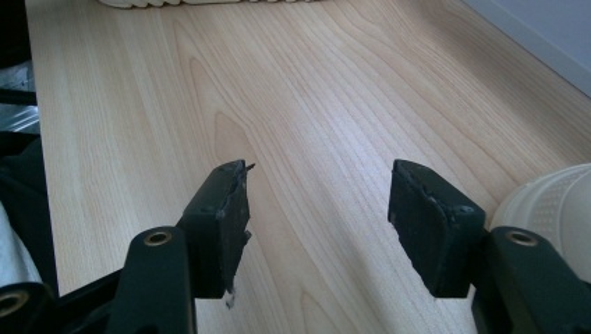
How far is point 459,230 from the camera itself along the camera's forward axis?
0.070 m

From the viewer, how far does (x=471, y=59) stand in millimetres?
196

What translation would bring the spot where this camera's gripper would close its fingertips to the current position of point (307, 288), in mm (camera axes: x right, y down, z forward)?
(-2, 56, 43)

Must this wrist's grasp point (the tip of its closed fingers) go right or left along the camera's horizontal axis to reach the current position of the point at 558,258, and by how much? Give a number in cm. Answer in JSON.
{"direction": "right", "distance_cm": 4.5}

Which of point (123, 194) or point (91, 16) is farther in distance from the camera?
point (91, 16)

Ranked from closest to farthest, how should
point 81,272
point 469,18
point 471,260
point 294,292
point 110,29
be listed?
point 471,260
point 294,292
point 81,272
point 469,18
point 110,29

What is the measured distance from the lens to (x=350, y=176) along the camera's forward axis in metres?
0.176

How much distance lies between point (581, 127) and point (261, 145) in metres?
0.183

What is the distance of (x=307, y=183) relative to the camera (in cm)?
17.8

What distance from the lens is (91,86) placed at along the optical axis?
23.7cm

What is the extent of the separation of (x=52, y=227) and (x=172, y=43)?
158mm

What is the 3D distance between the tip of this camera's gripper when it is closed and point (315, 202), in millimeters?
62

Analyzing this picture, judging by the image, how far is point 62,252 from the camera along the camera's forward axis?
18.5cm

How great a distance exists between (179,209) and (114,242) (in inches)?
1.70

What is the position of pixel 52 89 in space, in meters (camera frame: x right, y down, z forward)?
(-0.197, -0.062, 0.243)

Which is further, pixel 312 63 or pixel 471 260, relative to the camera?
pixel 312 63

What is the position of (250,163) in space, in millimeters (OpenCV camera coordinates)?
(-28, -2, 189)

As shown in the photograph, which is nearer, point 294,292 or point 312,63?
point 294,292

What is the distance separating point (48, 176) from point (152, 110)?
0.277ft

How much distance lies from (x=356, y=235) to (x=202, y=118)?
5.02 inches

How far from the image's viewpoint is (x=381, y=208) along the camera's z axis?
16.6cm

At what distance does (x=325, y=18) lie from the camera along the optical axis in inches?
9.01

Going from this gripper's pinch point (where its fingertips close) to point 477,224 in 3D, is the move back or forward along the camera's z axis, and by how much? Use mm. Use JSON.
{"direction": "back", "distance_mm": 43}

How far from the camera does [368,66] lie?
8.09 inches

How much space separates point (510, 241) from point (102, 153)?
0.233 m

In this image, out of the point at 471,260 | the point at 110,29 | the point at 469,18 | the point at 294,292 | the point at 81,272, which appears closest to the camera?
the point at 471,260

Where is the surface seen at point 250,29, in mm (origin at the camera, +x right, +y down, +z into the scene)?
(-35, -107, 236)
